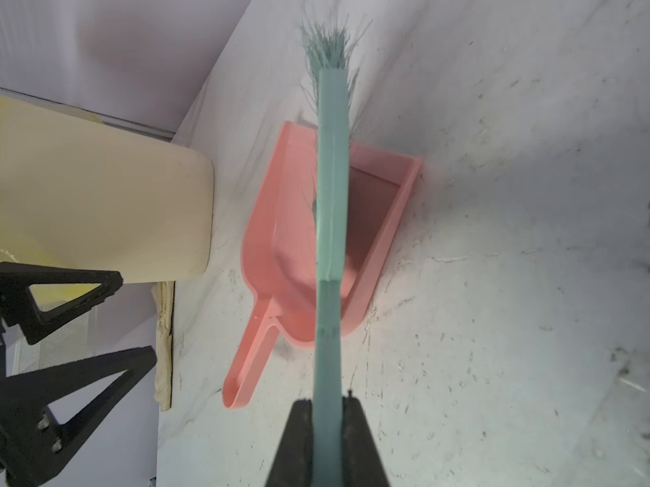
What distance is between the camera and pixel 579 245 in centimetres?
11.3

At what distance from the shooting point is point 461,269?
0.485 feet

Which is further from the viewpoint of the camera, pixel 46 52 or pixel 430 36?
pixel 46 52

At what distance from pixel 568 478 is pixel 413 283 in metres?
0.09

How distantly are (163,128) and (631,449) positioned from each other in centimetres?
83.9

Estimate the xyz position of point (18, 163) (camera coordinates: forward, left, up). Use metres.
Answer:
(0.312, 0.311, 0.076)

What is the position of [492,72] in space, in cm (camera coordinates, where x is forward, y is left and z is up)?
(14.1, -7.6, 7.3)

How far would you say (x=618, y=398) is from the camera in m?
0.10

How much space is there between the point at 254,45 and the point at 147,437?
775 millimetres

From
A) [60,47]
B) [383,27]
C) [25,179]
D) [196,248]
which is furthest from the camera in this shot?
[60,47]

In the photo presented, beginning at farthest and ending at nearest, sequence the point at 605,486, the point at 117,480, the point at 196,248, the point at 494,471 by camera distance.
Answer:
the point at 117,480 > the point at 196,248 > the point at 494,471 > the point at 605,486

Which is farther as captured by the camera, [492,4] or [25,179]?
[25,179]

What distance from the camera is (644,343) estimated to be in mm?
99

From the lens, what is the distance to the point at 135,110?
2.126 ft

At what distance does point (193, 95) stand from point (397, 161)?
1.863 feet

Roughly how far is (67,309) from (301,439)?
11.25 inches

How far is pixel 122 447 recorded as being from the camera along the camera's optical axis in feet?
2.21

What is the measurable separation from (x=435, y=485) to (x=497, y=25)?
20.5 centimetres

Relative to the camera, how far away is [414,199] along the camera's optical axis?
171mm

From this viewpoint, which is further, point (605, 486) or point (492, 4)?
point (492, 4)

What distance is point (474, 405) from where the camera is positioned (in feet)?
0.46

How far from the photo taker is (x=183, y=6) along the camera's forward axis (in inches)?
16.29

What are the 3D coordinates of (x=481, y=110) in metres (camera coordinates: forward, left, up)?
(0.144, -0.073, 0.058)
